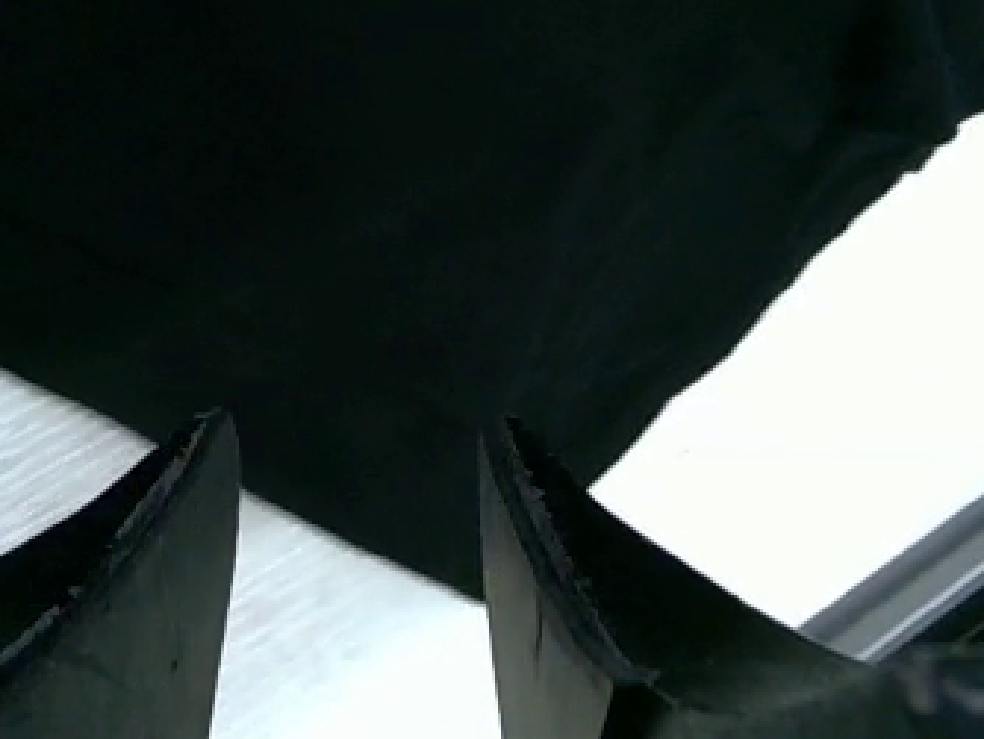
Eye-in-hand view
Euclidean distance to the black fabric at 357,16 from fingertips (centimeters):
5.7
